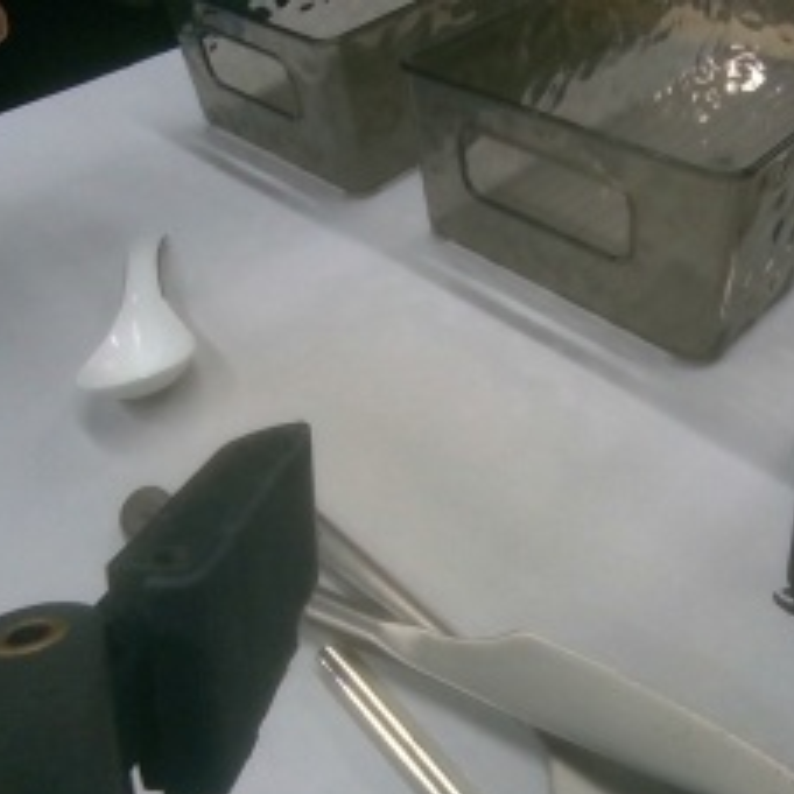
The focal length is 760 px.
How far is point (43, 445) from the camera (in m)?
0.275
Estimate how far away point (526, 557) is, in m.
0.227
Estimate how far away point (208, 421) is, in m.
0.277
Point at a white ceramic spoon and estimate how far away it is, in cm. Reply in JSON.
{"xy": [145, 355], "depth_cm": 28.7}
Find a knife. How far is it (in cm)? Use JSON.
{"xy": [526, 673], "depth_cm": 19.0}
